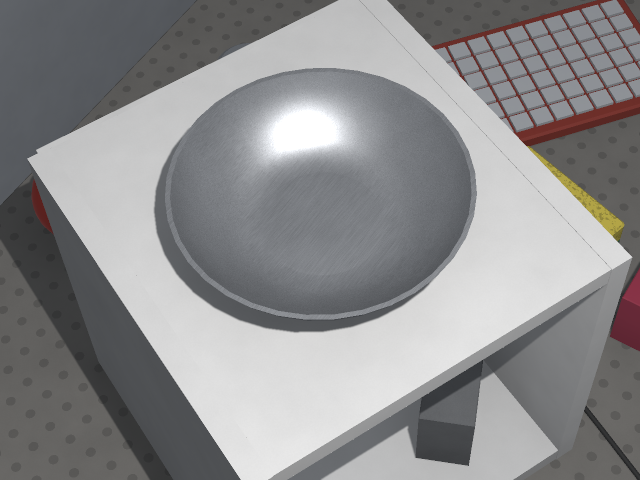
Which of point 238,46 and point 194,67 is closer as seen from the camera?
point 238,46

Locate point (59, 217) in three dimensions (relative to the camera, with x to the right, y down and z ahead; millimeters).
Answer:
(-162, -14, 808)

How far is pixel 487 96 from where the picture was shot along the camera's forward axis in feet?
3.750

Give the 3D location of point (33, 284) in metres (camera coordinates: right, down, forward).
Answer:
(-0.236, 0.037, 1.066)

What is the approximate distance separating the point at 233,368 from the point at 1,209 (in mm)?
460

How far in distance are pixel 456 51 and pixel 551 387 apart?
0.383 metres

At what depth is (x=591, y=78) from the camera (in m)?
1.151

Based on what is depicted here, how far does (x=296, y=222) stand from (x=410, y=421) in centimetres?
26.2

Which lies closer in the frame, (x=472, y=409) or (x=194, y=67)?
(x=472, y=409)

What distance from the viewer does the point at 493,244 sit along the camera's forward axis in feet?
2.500

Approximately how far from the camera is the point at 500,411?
3.194ft

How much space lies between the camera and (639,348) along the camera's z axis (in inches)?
39.85

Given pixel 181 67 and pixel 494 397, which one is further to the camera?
pixel 181 67

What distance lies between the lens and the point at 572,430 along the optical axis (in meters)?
0.937

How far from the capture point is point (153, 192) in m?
0.790

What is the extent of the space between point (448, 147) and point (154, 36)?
32.40 inches

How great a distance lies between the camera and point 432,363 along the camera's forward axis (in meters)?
0.719
